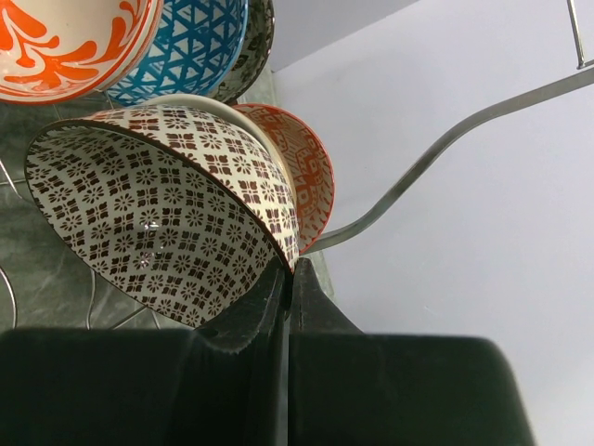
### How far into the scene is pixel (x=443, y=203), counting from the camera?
approximately 22.3 in

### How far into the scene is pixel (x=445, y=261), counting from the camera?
approximately 22.4 in

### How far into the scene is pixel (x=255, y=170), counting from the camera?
approximately 5.1 in

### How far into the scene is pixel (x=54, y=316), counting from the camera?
approximately 8.0 in

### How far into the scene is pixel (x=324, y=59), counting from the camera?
approximately 24.6 in

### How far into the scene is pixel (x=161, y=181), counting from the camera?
approximately 6.9 in

